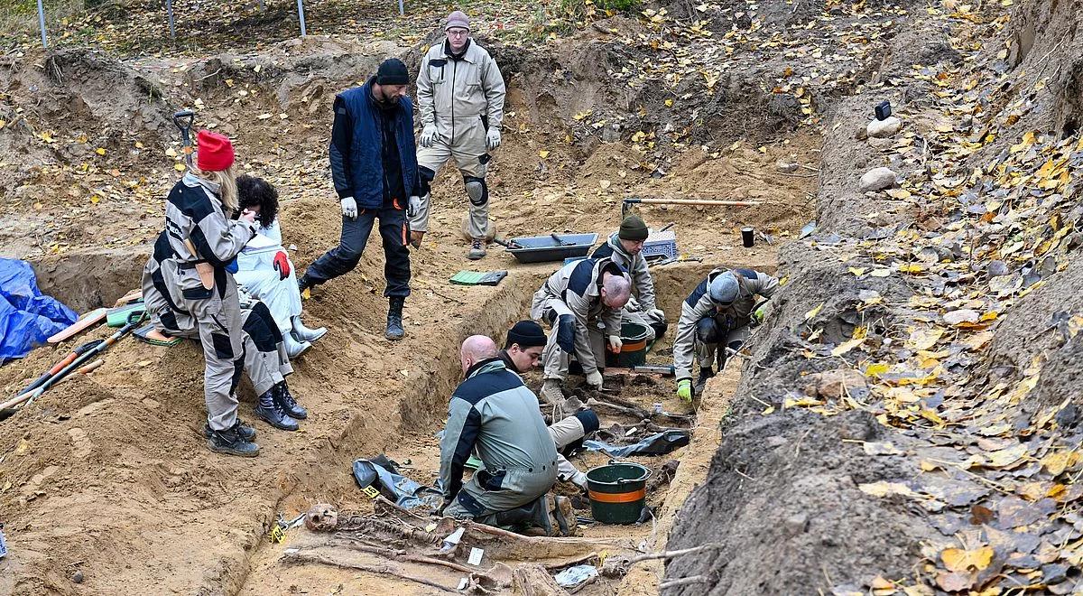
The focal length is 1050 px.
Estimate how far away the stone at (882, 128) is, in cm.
925.8
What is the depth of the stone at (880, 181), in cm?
806.2
